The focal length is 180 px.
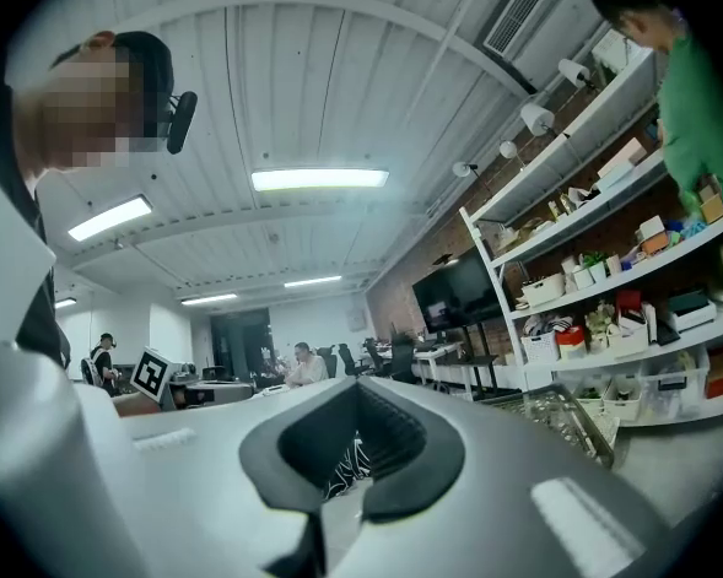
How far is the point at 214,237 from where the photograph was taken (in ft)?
7.209

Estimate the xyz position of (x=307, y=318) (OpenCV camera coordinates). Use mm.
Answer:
(-1442, 791, 4808)

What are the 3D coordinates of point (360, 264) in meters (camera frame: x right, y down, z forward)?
(-0.029, -0.598, 4.475)

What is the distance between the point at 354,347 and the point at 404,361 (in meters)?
2.563

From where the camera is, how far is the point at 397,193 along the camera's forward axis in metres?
2.417

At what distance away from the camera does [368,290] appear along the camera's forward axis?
533.6cm

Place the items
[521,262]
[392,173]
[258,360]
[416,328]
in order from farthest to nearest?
1. [258,360]
2. [416,328]
3. [392,173]
4. [521,262]

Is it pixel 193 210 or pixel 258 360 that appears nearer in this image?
pixel 193 210

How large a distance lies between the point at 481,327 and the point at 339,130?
244.4 centimetres

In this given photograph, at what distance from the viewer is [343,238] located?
325.9 cm

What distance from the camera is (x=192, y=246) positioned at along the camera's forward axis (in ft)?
7.104

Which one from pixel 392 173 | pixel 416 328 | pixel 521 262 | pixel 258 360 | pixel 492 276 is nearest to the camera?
pixel 492 276

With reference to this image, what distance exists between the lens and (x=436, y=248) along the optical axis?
109.15 inches

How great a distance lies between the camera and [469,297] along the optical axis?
1.781 metres

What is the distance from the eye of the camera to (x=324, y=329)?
483.3cm

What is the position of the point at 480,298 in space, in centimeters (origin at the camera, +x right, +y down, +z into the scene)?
(118.1, 10.0, 166.2)

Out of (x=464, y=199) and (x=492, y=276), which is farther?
(x=464, y=199)

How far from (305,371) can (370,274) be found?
3282 millimetres

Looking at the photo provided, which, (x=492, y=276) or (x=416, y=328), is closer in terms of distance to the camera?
(x=492, y=276)

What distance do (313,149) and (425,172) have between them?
1447 millimetres

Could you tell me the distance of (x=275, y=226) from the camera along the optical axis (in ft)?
8.065

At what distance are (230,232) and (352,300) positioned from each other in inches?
144.68

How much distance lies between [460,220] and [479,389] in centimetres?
215.6
